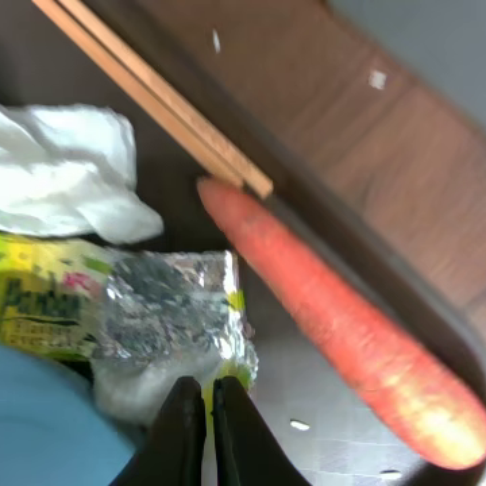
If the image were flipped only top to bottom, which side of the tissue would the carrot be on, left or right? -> Right.
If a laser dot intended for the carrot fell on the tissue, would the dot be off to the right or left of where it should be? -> Left.
